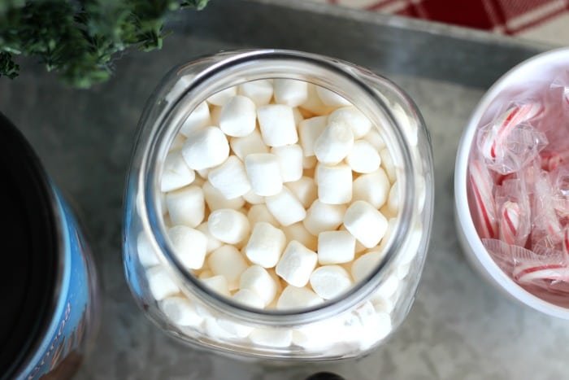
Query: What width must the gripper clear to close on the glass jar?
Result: Roughly 10.6 centimeters.
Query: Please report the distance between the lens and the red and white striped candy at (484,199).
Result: Roughly 38.0 centimeters.
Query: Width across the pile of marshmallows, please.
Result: Roughly 9.3 centimeters.
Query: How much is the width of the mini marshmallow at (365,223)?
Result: Roughly 1.1 centimeters.
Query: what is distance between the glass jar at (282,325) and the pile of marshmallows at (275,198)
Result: Roughly 4.5 centimeters.
